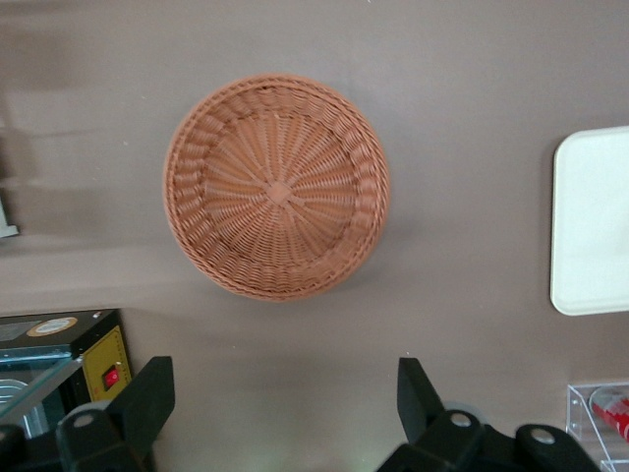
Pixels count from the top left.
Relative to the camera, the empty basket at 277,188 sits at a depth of 53.4 cm.
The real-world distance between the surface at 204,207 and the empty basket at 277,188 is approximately 10.8 cm.
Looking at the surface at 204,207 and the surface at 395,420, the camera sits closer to the surface at 204,207.
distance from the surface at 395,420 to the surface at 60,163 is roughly 65.3 cm
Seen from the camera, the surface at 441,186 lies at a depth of 53.8 cm.
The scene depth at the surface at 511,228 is 54.9 cm.
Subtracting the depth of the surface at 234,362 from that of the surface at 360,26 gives -11.9 cm.
